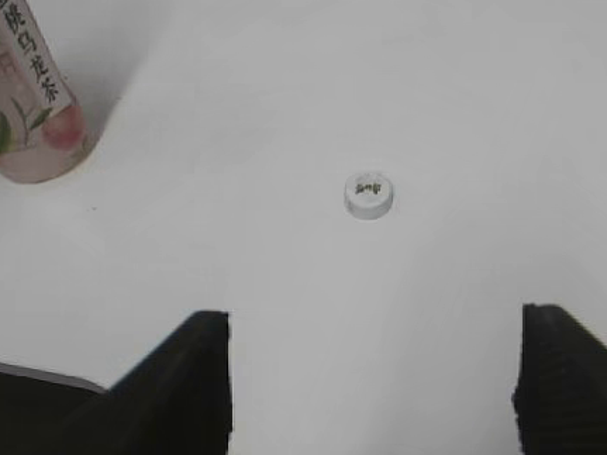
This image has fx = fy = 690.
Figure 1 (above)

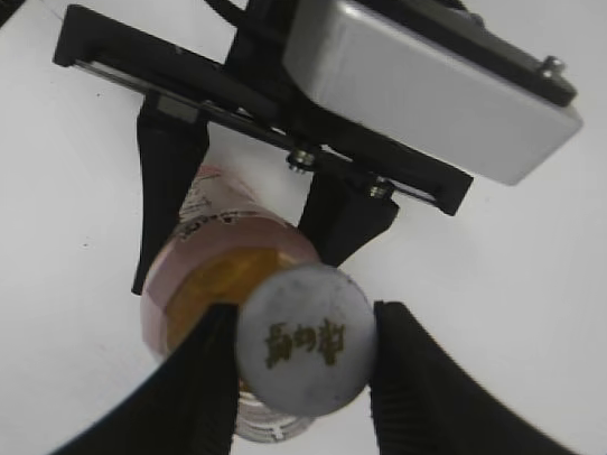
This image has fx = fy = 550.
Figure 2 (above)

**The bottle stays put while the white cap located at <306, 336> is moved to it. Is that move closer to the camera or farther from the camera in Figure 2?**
Farther.

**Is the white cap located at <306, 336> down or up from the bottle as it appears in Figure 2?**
Down.

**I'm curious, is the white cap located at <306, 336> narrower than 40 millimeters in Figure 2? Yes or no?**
Yes.

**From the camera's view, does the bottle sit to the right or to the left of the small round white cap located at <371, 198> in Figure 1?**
Left.

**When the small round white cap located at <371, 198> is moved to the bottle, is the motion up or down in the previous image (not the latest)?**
Up.

